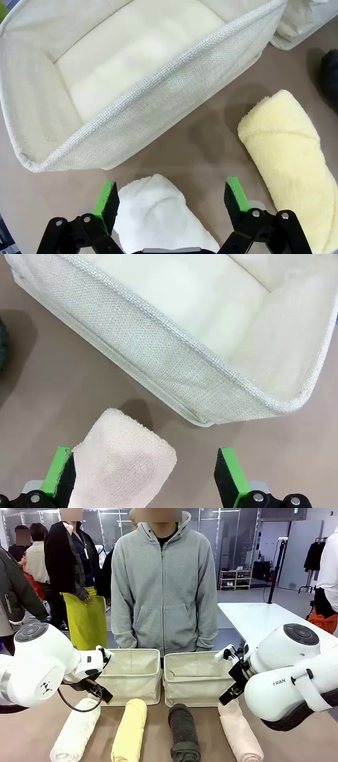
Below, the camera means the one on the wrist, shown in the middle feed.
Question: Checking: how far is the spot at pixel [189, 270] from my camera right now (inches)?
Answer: 10.9 inches

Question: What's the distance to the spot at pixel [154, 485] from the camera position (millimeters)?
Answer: 179 millimeters

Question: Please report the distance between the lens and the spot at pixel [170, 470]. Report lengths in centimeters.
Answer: 18.7 centimeters

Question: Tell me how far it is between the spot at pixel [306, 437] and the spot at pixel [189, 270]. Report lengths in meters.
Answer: 0.256 meters

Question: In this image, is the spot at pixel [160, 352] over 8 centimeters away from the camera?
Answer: Yep

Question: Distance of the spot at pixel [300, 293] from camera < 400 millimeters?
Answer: Yep

